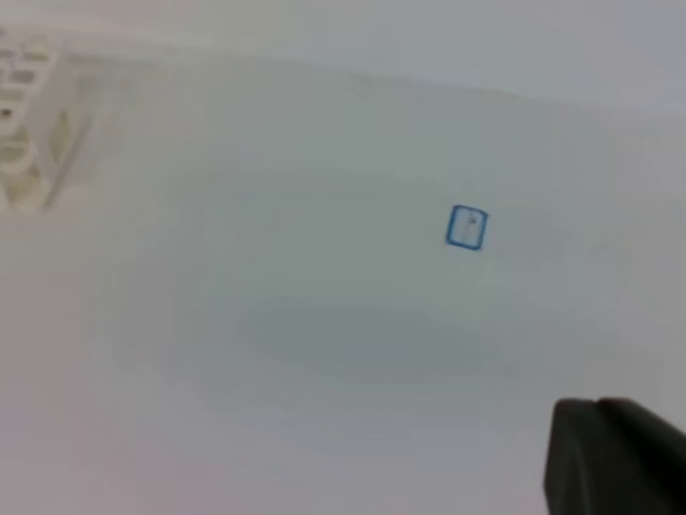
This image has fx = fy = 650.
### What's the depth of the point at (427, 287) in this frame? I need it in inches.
It's about 17.6 in away.

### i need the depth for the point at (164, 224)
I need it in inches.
Approximately 17.6 in.

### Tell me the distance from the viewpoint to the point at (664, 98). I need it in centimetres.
Close to 55.6 cm.

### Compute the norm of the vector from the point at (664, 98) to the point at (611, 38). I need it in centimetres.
Around 8.0 cm, point to point.

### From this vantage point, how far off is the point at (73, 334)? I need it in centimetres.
It's roughly 39.0 cm from the lens.

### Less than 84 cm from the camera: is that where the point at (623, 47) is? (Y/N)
Y

